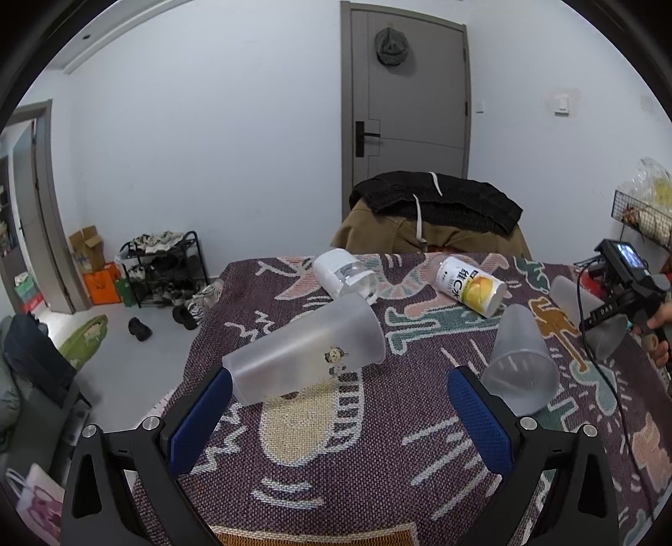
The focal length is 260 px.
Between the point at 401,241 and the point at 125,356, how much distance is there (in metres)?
1.695

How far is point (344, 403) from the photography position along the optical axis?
9.68 inches

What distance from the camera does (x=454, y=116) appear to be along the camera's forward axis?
132.0cm

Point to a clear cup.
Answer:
[521, 366]

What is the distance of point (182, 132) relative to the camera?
1216mm

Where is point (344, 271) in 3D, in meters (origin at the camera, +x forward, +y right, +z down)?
(0.355, 0.008, -0.027)

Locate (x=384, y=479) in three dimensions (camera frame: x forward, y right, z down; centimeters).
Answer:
(17.3, 3.9, 15.8)

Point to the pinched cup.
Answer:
(569, 296)

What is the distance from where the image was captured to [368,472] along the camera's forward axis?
18.0 centimetres

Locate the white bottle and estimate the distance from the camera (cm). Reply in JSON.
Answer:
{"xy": [342, 273], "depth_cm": 35.5}

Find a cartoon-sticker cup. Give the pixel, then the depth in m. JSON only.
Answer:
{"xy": [311, 349], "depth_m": 0.234}

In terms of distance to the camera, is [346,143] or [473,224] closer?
[473,224]

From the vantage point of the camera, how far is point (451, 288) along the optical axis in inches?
14.92

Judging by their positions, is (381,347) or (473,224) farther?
(473,224)

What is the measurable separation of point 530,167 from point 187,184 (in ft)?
6.691

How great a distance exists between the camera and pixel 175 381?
3.626 feet

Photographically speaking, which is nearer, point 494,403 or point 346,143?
point 494,403

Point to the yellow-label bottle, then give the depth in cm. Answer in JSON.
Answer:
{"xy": [471, 286], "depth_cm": 35.0}

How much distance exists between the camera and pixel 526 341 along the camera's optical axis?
0.201m

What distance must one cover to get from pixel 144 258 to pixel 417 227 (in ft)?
5.955

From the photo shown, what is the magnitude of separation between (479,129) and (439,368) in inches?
67.67

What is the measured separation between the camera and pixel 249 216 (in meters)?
1.595
